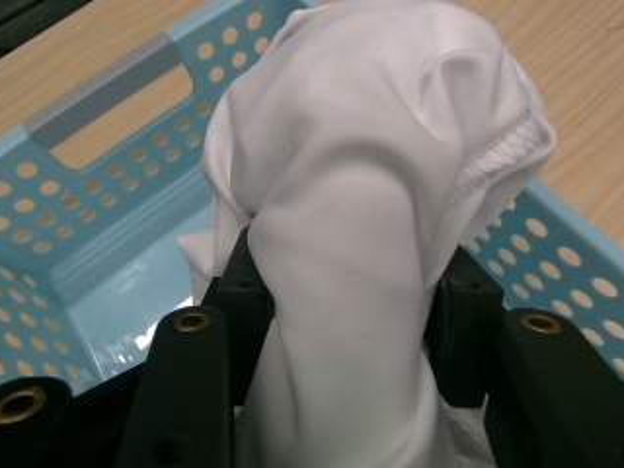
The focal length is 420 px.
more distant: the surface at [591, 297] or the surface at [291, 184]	surface at [591, 297]
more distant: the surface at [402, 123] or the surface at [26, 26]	surface at [26, 26]
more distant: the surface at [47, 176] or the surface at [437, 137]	surface at [47, 176]
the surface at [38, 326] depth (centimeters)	20.7
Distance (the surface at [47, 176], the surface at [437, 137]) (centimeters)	20.3
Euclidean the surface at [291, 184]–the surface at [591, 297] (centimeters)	14.1
